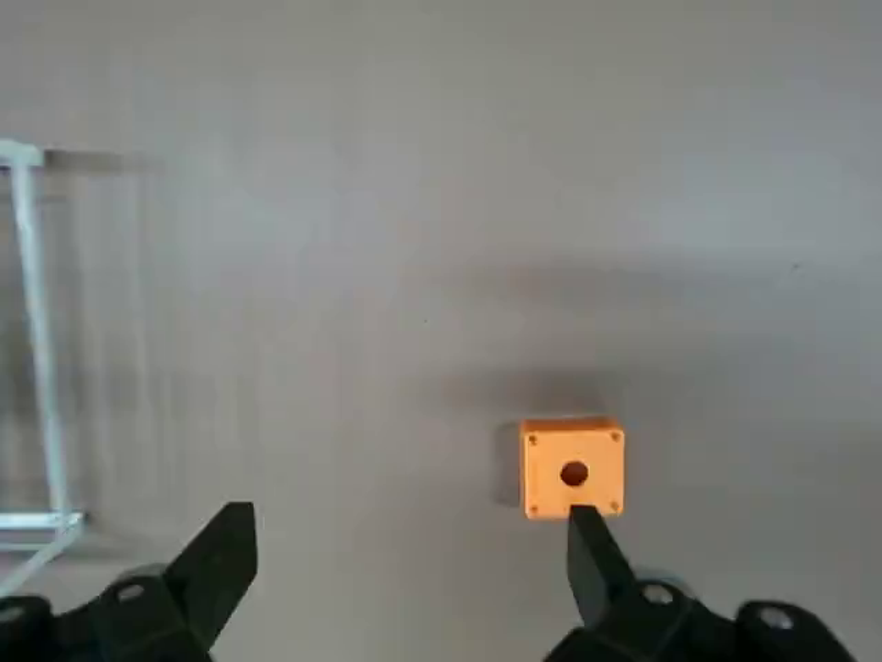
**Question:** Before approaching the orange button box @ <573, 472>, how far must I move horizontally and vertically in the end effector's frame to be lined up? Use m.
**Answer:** right by 0.106 / down by 0.087

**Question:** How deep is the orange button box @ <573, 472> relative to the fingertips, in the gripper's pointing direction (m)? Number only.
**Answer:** 0.255

